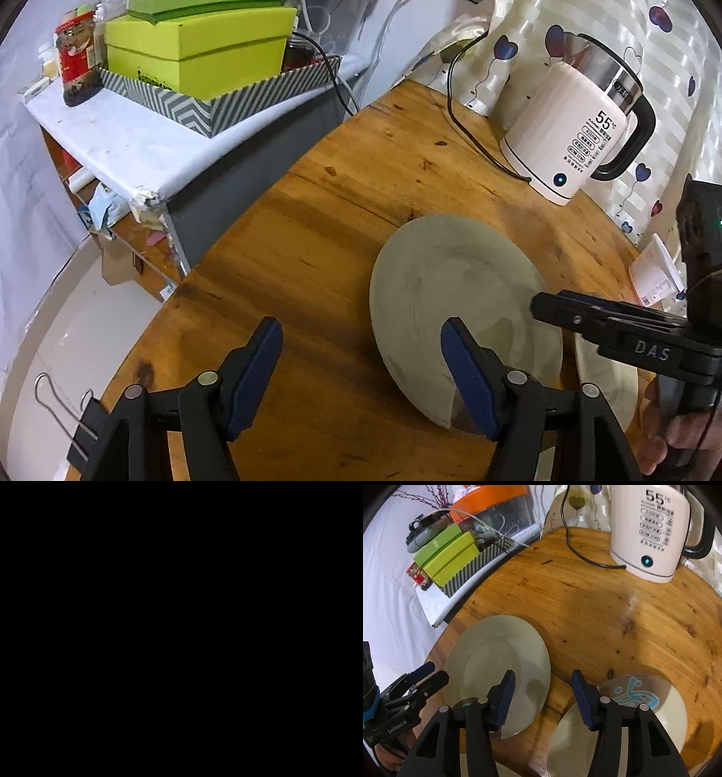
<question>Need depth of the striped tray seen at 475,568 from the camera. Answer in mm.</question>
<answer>The striped tray seen at 475,568 sits about 287 millimeters away.</answer>
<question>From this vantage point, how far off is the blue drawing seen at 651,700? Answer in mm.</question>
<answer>90 millimeters.</answer>
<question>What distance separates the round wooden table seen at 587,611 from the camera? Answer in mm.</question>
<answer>166 millimeters, roughly.</answer>
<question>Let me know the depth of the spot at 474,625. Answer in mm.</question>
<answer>The spot at 474,625 sits about 172 millimeters away.</answer>
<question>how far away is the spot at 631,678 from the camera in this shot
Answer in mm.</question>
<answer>Estimated at 102 millimeters.</answer>
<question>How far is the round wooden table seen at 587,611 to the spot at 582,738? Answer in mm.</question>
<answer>It's about 144 millimeters.</answer>
